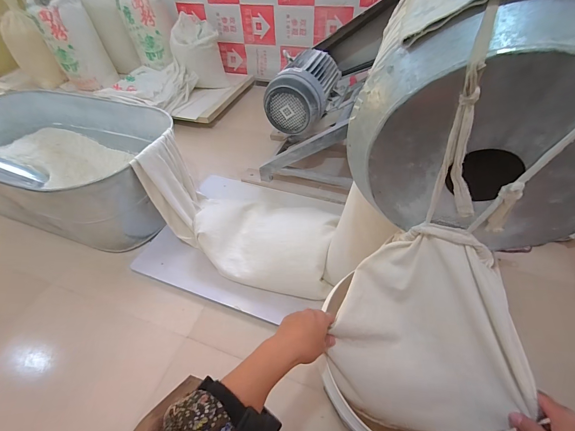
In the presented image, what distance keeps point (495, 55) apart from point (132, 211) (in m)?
1.119

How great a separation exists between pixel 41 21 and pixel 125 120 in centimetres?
114.5

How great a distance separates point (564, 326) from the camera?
1.006m

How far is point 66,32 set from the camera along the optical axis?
1.806m

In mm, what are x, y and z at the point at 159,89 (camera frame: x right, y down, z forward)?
(-830, -816, 1817)

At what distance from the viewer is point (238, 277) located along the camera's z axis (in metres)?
0.994

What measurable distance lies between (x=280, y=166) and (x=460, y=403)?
1.023 meters

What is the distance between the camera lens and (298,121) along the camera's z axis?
1.178 meters

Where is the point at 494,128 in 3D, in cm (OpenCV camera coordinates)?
(23.0, -9.7, 31.2)

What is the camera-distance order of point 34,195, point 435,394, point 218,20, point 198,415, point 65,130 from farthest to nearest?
point 218,20, point 65,130, point 34,195, point 435,394, point 198,415

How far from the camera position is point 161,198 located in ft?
3.367

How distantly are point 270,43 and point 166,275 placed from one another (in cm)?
176.7

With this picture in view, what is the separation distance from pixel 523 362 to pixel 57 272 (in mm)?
1365

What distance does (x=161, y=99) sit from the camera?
178.1 centimetres

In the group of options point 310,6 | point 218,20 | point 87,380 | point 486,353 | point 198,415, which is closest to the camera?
point 198,415

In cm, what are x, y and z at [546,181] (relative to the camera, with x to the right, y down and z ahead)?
(30.5, -4.0, 33.0)

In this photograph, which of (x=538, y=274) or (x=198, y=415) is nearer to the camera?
(x=198, y=415)

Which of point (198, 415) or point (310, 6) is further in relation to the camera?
point (310, 6)

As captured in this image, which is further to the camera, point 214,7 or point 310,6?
point 214,7

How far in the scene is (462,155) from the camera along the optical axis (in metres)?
0.333

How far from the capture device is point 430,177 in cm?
38.2

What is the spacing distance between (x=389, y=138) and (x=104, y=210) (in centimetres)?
100.0

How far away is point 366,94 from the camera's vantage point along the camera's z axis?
372 mm
